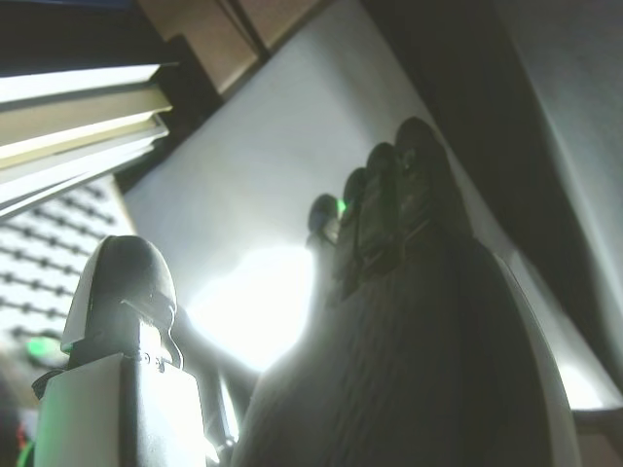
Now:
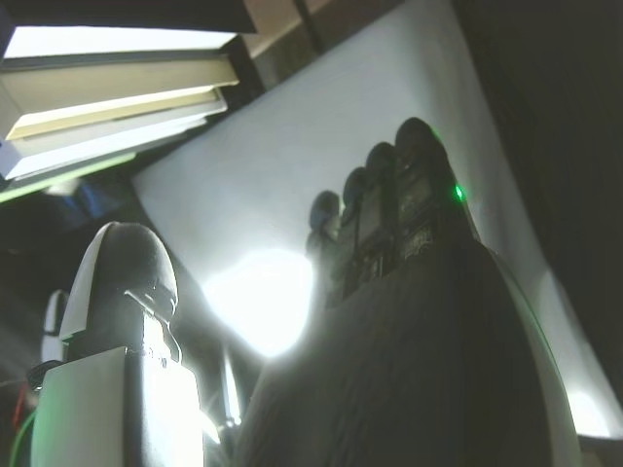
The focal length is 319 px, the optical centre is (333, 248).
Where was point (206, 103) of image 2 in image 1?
[147, 130]
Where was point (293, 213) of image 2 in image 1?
[257, 224]
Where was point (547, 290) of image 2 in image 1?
[517, 267]
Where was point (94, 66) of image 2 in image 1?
[28, 109]
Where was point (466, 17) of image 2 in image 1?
[388, 24]
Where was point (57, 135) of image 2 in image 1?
[2, 171]
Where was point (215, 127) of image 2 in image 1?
[174, 154]
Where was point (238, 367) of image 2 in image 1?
[233, 387]
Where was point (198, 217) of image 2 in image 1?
[171, 241]
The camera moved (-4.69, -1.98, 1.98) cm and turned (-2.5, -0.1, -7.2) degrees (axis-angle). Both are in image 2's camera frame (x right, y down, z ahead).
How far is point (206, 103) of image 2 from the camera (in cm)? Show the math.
Match in image 1: (147, 130)
Lens distortion: small
Without the rotation = (147, 130) rotated by (2.5, 0.1, 7.2) degrees = (162, 91)
Shift in x = 162 − 206 = -44 px
Pixels from centre = 162 − 333 = -171 px
Depth = (focal length × move right − pixels from centre × move ahead) ÷ shift = (319 × (-4.69) − (-171) × 1.98) ÷ (-44) = (-1496.11 − (-338.58)) ÷ (-44) = -1157.53 ÷ (-44) = 26.3 cm
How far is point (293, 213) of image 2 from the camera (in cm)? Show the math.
Match in image 1: (257, 224)
Lens distortion: small
Without the rotation = (257, 224) rotated by (2.5, 0.1, 7.2) degrees = (262, 201)
Shift in x = 262 − 293 = -31 px
Pixels from centre = 262 − 333 = -71 px
Depth = (focal length × move right − pixels from centre × move ahead) ÷ shift = (319 × (-4.69) − (-71) × 1.98) ÷ (-31) = (-1496.11 − (-140.58)) ÷ (-31) = -1355.53 ÷ (-31) = 43.7 cm
